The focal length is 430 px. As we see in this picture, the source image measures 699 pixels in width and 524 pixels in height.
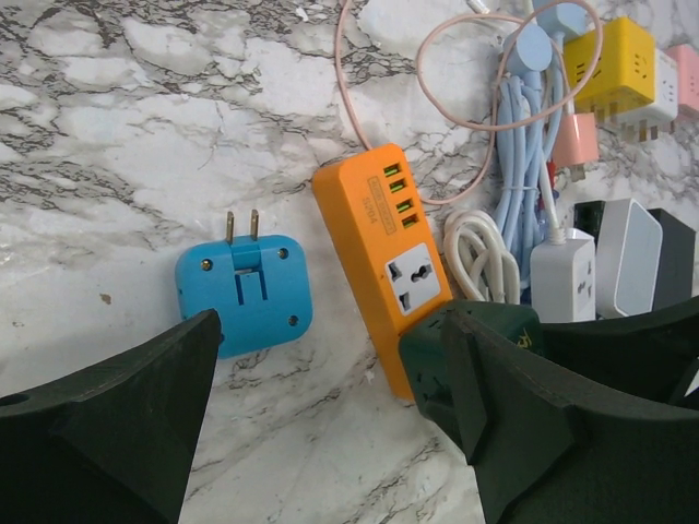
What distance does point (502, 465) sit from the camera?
0.097m

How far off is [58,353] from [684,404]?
0.261 m

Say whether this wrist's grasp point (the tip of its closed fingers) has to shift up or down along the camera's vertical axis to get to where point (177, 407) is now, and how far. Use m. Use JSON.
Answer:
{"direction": "down", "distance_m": 0.019}

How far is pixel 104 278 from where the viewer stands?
19.3cm

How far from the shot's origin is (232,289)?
0.209m

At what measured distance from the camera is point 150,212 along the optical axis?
204mm

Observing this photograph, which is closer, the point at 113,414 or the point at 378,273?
the point at 113,414

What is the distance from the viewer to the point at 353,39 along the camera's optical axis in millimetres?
270

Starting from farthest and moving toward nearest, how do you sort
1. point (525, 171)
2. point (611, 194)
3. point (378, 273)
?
point (611, 194) → point (525, 171) → point (378, 273)

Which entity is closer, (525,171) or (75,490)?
(75,490)

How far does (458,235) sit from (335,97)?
4.57 inches

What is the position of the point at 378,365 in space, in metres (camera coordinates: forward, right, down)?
(0.276, 0.016, 0.063)

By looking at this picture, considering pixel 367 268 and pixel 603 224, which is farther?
pixel 603 224

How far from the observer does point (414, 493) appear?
11.50 inches

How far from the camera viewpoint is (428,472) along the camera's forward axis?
299mm

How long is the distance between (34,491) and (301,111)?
0.733 ft

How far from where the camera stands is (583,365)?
22.1 cm

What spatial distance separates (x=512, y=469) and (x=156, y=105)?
212 millimetres

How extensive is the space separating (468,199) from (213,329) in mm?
238

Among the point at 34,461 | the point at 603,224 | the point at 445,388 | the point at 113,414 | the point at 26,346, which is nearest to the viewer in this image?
the point at 34,461

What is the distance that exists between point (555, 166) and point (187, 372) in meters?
0.347

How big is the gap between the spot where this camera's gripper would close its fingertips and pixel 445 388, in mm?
95

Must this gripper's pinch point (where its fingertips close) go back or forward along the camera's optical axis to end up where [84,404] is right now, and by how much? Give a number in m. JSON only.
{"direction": "back", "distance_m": 0.074}

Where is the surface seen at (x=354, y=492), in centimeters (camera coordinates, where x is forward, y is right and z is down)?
(26.5, 0.1, 14.1)

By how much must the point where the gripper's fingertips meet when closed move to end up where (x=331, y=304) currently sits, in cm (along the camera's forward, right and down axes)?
(10.9, -0.6, 0.3)

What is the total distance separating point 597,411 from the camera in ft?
0.213

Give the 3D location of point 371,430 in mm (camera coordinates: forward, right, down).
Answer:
(273, 12, 104)
